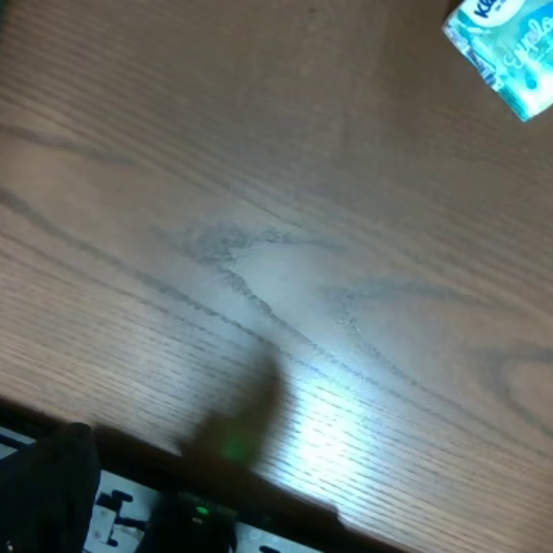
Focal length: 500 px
- three-part fingertip move to the teal packet at (529, 43): 0.11 m right, 0.07 m up, 0.23 m forward
